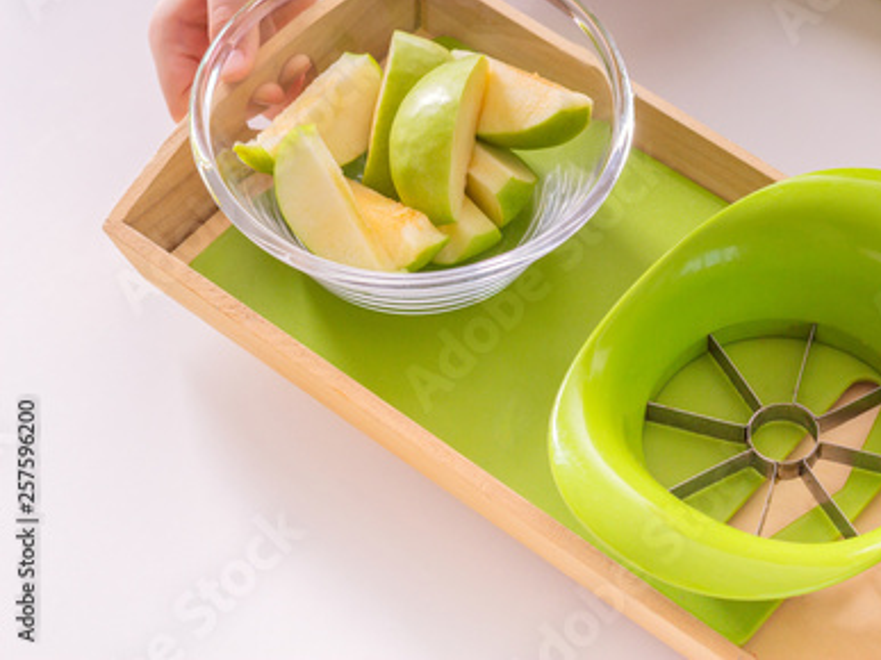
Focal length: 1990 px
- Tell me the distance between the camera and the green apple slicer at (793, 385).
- 70.2 cm.
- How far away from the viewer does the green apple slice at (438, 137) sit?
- 70.2 cm.
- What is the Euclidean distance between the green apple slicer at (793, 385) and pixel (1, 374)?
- 29.5 cm.
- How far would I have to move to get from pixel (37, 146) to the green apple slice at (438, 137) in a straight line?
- 20.0 cm.
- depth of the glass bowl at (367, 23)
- 78.1 cm.
